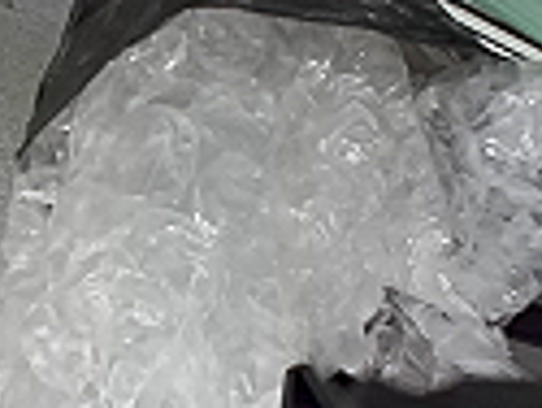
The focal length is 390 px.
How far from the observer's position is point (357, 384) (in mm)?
96

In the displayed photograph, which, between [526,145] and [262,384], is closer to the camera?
[262,384]

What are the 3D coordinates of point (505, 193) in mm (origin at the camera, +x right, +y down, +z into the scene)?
(100, -5, 177)

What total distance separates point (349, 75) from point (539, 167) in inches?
3.71

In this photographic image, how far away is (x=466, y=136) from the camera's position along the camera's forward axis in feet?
0.60

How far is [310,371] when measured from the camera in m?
0.11

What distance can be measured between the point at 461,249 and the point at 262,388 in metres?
0.11

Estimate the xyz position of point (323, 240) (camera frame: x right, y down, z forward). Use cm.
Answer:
(1.7, 1.2, 13.2)

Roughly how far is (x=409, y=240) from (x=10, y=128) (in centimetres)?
42.2

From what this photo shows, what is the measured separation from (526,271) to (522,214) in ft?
0.08

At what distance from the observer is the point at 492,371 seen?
15.2 cm

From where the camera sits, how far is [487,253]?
176 mm

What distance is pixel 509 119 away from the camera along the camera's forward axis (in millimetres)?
175

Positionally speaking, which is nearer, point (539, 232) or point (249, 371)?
point (249, 371)

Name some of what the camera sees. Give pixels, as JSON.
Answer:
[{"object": "trash bag", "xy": [201, 219]}]

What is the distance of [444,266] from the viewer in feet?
0.57

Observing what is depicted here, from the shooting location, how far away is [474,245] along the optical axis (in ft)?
0.58
